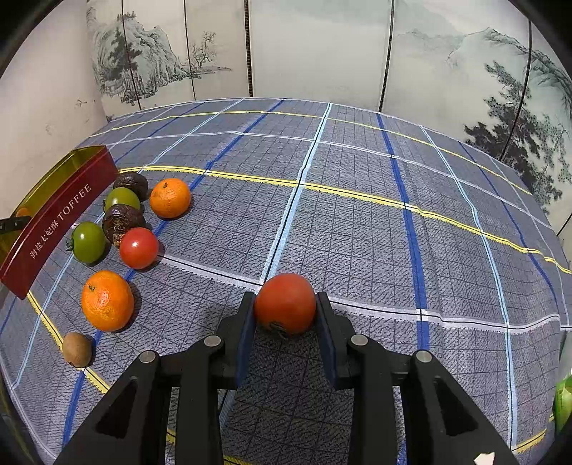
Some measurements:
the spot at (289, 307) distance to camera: 3.9 inches
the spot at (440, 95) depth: 18.2 inches
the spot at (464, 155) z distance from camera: 11.6 inches
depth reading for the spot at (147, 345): 4.2 inches
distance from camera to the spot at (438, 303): 4.8 inches
